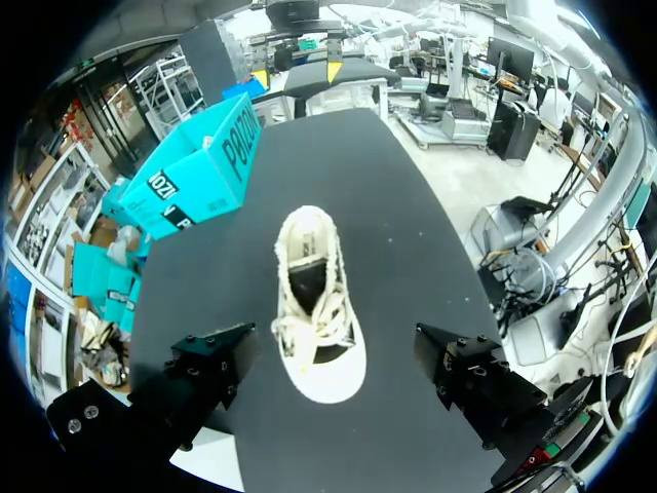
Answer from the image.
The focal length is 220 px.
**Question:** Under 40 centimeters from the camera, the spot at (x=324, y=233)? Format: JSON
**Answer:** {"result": true}

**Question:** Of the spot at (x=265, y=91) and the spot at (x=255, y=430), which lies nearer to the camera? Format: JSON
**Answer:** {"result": "spot at (x=255, y=430)"}

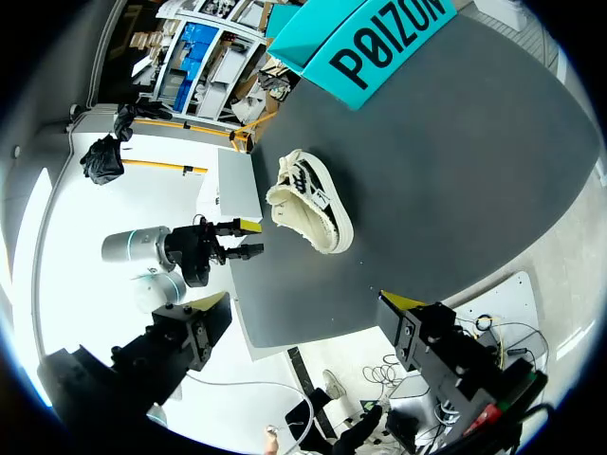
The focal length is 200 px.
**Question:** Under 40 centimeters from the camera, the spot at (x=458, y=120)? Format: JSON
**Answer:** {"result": true}

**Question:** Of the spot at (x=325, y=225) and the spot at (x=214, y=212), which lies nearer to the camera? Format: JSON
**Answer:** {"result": "spot at (x=325, y=225)"}

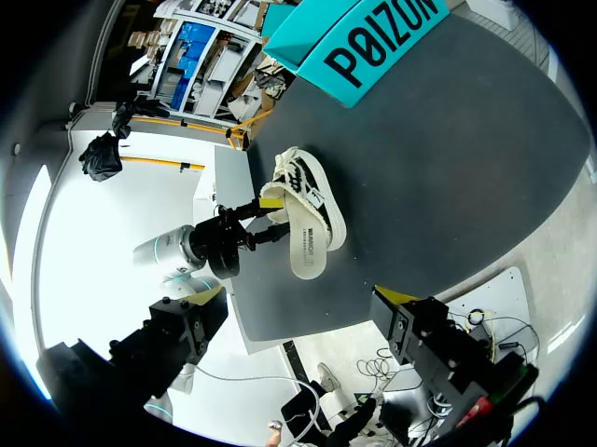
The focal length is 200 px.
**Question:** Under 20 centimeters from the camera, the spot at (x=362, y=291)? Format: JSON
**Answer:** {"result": false}

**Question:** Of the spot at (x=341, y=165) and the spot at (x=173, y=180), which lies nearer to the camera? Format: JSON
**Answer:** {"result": "spot at (x=341, y=165)"}

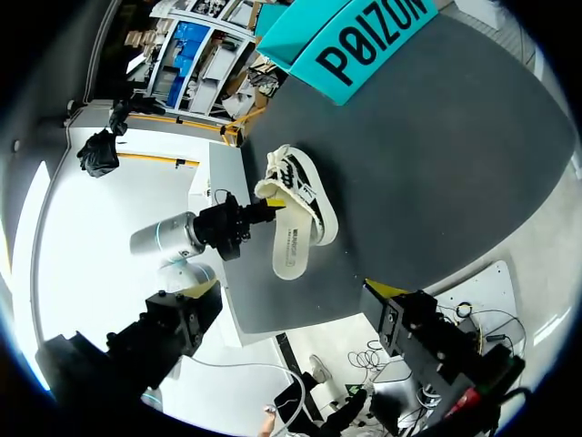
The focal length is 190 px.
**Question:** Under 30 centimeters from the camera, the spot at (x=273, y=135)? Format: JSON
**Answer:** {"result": false}

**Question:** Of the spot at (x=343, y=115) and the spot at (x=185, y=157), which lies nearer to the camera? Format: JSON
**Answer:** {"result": "spot at (x=343, y=115)"}

